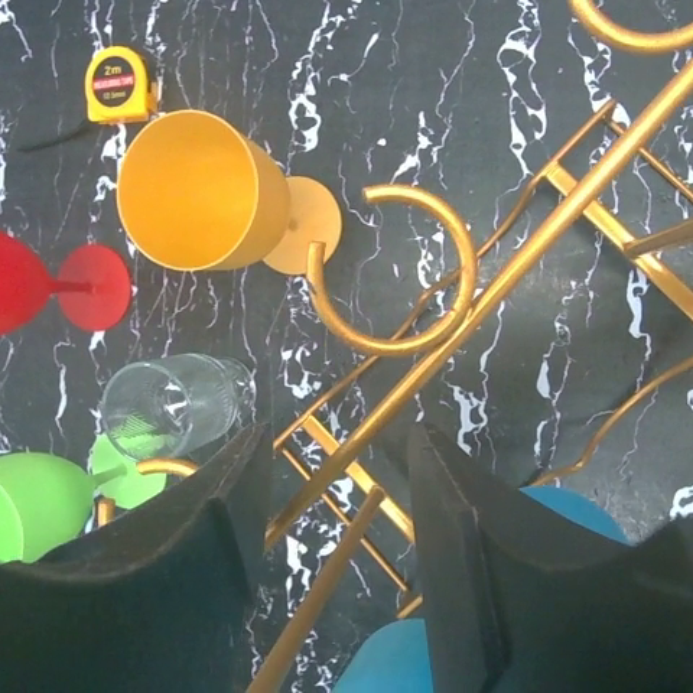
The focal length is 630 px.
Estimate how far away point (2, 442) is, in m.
0.577
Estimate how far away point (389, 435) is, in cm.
47.9
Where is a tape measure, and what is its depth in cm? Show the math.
Location: (119, 85)
Opposite edges: (117, 46), (123, 122)
Apparent size = sqrt((123 - 117)^2 + (122 - 46)^2) = 76 px
Physical size: about 6.0 cm
Distance = focal length * physical size / apparent size = 630 * 6.0 / 76 = 49.7 cm
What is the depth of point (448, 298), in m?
0.459
